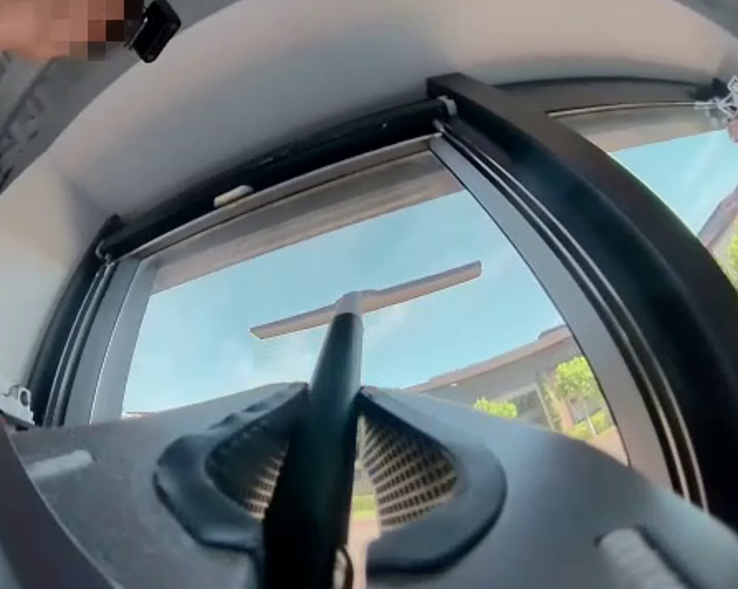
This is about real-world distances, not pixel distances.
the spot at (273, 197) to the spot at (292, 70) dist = 0.241 m.
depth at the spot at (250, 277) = 0.423 m.
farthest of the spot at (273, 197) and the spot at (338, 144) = The spot at (273, 197).
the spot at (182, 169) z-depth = 0.413 m.
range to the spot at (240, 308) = 0.401 m.
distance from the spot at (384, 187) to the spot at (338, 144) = 0.112 m.
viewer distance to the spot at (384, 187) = 0.427 m.
